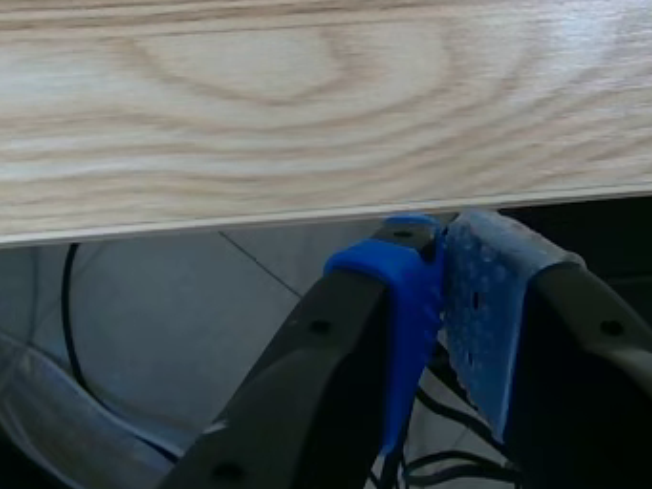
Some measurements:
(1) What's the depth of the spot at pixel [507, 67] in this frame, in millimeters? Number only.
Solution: 137
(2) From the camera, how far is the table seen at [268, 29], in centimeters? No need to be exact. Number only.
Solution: 14
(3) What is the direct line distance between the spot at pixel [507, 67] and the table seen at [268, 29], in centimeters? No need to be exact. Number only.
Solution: 4
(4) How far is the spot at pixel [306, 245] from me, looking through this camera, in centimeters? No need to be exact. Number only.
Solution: 87
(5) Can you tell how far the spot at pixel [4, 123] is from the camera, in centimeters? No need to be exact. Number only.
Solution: 14
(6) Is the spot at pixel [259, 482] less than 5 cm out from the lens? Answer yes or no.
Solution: No.
